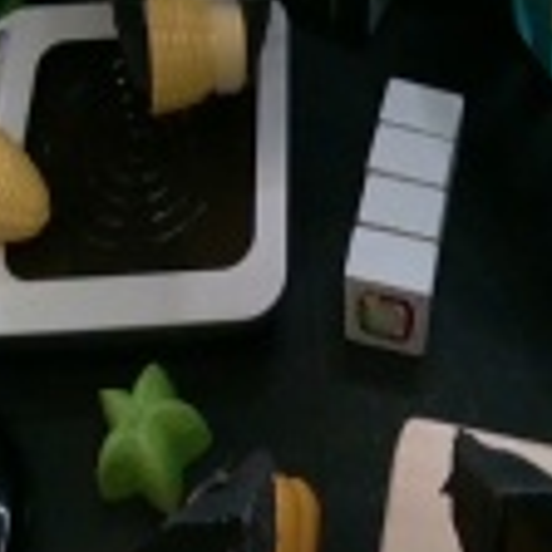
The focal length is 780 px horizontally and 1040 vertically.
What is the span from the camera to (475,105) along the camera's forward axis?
15.21 inches

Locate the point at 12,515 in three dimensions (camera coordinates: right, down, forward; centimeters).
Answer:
(-10.2, 7.0, 30.1)

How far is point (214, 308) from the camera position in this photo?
0.324 metres

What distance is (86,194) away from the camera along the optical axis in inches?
14.10

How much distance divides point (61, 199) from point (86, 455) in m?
0.090

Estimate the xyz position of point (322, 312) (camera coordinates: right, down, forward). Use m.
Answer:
(0.021, 0.013, 0.339)

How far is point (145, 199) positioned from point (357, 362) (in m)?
0.110

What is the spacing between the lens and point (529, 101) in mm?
384

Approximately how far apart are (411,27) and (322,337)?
15.4 cm

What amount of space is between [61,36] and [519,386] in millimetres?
259

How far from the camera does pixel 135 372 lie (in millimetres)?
337

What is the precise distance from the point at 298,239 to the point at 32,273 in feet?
0.384

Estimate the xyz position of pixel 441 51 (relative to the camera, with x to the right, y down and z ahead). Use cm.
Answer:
(8.6, -8.6, 40.7)

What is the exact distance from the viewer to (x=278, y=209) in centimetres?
34.1

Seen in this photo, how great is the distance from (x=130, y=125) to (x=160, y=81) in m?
0.046

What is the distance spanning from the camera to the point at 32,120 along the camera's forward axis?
38.1 cm

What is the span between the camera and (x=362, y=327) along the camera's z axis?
0.324m

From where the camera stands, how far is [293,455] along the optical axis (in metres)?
0.307
